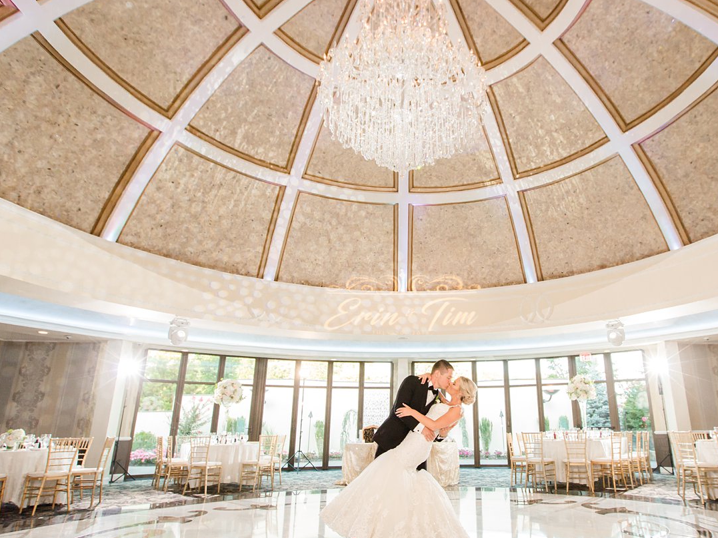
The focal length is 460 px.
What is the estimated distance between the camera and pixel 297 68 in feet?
21.8

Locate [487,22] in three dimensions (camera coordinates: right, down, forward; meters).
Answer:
(1.67, -3.17, 5.93)

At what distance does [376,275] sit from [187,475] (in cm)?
476

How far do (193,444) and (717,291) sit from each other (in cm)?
867

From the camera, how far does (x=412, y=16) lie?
4.67m

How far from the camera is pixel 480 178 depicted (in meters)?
7.71

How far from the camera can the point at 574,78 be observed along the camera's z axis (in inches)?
239

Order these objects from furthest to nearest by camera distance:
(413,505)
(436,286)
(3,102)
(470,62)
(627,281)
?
(436,286), (627,281), (3,102), (470,62), (413,505)

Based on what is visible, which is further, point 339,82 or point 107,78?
point 107,78

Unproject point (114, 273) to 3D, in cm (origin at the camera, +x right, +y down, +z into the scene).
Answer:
(-345, 8, 703)

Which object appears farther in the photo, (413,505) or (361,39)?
(361,39)

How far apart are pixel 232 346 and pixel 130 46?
7182 millimetres

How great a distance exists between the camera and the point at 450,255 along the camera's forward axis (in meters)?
8.53

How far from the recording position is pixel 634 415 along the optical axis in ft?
33.3

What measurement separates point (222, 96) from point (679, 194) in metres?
6.60

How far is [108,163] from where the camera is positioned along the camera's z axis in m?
6.64

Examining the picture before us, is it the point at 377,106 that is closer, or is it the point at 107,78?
the point at 377,106

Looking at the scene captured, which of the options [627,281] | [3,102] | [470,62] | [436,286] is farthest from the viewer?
[436,286]

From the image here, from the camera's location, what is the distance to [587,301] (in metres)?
7.39

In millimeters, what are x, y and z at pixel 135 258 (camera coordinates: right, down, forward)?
(-3267, -133, 7271)

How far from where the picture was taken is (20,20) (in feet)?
17.1

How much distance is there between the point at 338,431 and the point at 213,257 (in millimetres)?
6664

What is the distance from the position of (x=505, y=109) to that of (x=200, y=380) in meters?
9.37
